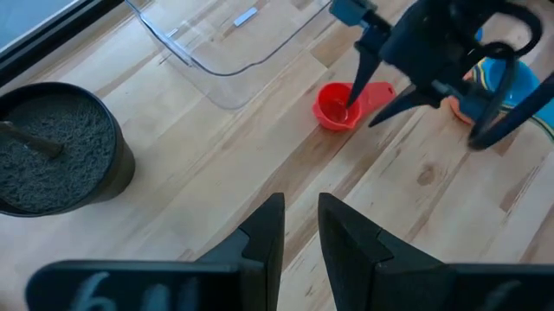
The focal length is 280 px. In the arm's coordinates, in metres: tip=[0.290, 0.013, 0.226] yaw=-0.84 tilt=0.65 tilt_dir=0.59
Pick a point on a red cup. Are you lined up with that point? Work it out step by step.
Red cup: pixel (338, 117)
Going straight down, the gripper lands at: (266, 231)
Offset right in the picture ≈ 0.093 m
Offset up in the picture ≈ 0.147 m
Picture right, in the arm's axes = (cos(yaw), sin(yaw)) = (cos(-0.84), sin(-0.84)) = (0.667, -0.745)
Picture up, in the arm's axes = (-sin(yaw), cos(yaw)) = (0.745, 0.667)
Move = offset right * picture right + offset up * picture up = 0.093 * (0.667, -0.745) + 0.147 * (0.745, 0.667) = (0.172, 0.029) m
Goal = tip + move = (0.290, 0.013) + (0.172, 0.029) = (0.462, 0.042) m
Distance to move = sqrt(0.172^2 + 0.029^2) = 0.174 m
Lined up (within 0.02 m)? 0.174 >= 0.02, so no
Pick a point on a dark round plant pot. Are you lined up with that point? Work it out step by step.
Dark round plant pot: pixel (54, 89)
Going straight down, the gripper lands at: (266, 231)
Offset right in the picture ≈ -0.203 m
Offset up in the picture ≈ 0.121 m
Picture right, in the arm's axes = (cos(yaw), sin(yaw)) = (cos(-0.84), sin(-0.84)) = (0.667, -0.745)
Picture up, in the arm's axes = (-sin(yaw), cos(yaw)) = (0.745, 0.667)
Move = offset right * picture right + offset up * picture up = -0.203 * (0.667, -0.745) + 0.121 * (0.745, 0.667) = (-0.045, 0.232) m
Goal = tip + move = (0.290, 0.013) + (-0.045, 0.232) = (0.245, 0.245) m
Distance to move = sqrt((-0.045)^2 + 0.232^2) = 0.236 m
Lined up (within 0.02 m)? 0.236 >= 0.02, so no
